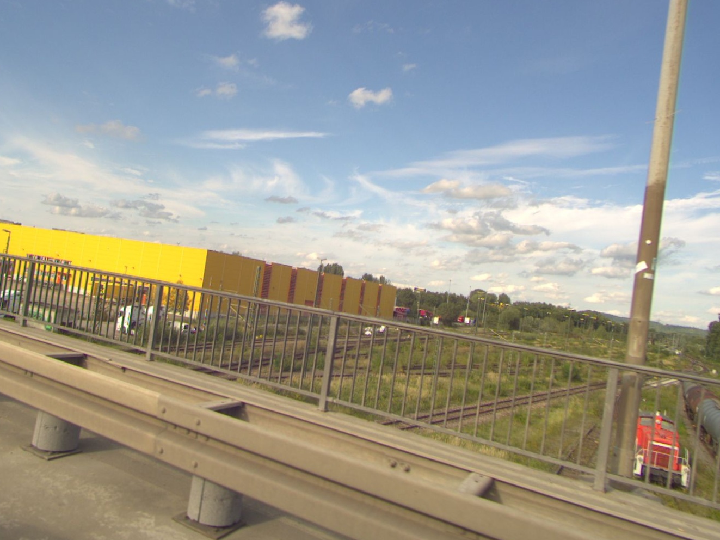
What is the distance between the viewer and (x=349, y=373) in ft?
219

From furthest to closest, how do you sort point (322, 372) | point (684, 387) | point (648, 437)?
1. point (322, 372)
2. point (648, 437)
3. point (684, 387)

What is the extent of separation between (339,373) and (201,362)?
56.8ft

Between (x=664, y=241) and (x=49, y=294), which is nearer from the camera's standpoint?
(x=664, y=241)

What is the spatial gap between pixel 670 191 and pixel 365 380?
175 ft

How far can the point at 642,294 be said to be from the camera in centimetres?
469

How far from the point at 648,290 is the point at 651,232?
0.46m

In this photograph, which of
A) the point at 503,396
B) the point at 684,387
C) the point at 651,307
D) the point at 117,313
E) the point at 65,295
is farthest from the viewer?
the point at 503,396

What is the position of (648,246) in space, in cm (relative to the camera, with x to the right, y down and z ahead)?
(234, -18, 470)

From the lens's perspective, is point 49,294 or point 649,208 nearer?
point 649,208

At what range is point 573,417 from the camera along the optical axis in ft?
202

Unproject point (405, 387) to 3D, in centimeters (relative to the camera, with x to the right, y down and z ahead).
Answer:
(447, 1165, 5609)

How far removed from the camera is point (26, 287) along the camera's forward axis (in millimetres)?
7430

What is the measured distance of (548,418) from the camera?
2240 inches

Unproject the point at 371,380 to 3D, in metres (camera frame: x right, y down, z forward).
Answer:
(1.09, 11.21, 57.36)

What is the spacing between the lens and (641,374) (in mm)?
4430

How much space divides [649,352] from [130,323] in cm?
562

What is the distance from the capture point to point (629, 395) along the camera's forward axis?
463 centimetres

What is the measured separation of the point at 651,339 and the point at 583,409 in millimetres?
68837

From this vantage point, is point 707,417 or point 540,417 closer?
point 707,417

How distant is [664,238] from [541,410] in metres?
63.4

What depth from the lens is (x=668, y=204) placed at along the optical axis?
4787mm

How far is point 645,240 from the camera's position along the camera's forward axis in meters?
4.69
